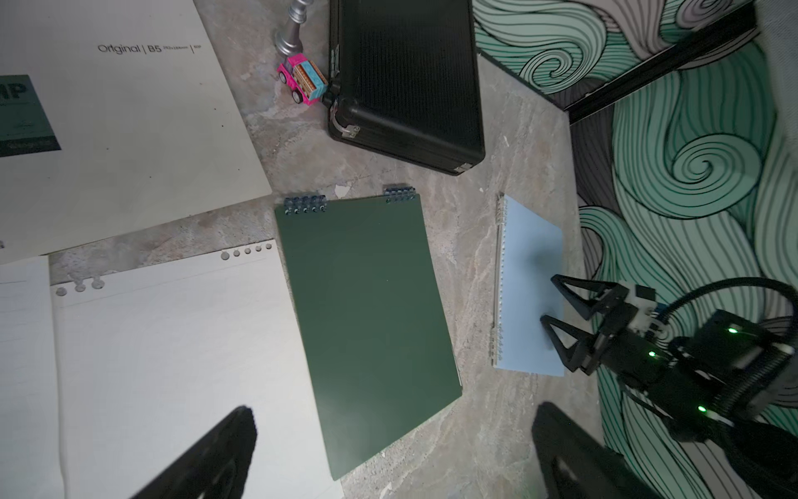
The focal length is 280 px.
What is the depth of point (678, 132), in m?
0.556
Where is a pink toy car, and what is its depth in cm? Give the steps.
Position in the image: (300, 75)
Endpoints: (289, 87), (317, 68)
Apparent size = sqrt((317 - 289)^2 + (87 - 68)^2) = 34 px
Real size: about 3.7 cm
Distance = focal length * real size / apparent size = 280 * 3.7 / 34 = 30.5 cm
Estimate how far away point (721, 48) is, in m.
0.519
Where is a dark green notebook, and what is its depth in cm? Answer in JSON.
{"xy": [355, 248], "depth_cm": 32.7}
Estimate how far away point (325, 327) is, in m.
0.295
